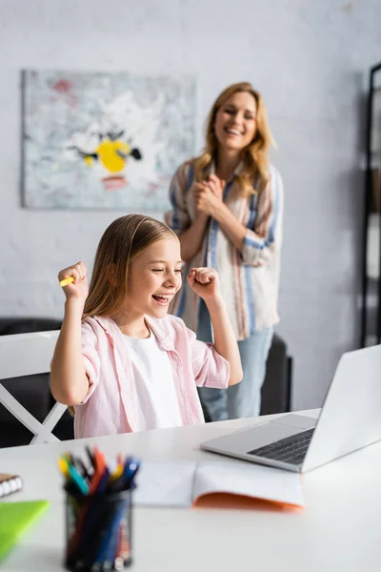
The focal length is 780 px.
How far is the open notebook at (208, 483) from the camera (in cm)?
101.6
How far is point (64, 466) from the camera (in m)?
0.768
